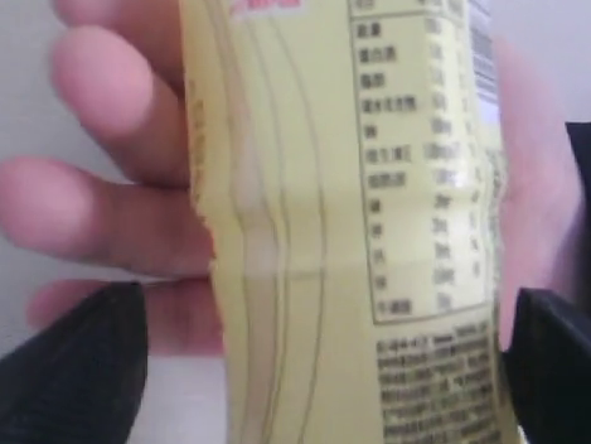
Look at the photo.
> From the camera, how far is the spot at (339, 4)? No need to be exact.
Estimated at 9 centimetres.
> Depth of the spot at (145, 246) minus depth of the yellow bottle at (345, 208)? No need to be exact.
By about 3 centimetres.
> Depth reading at the spot at (461, 175)? No need to be exact.
9 centimetres.
> How do the spot at (14, 22) and the spot at (216, 145) compare, which is closer to the camera?
The spot at (216, 145) is closer.
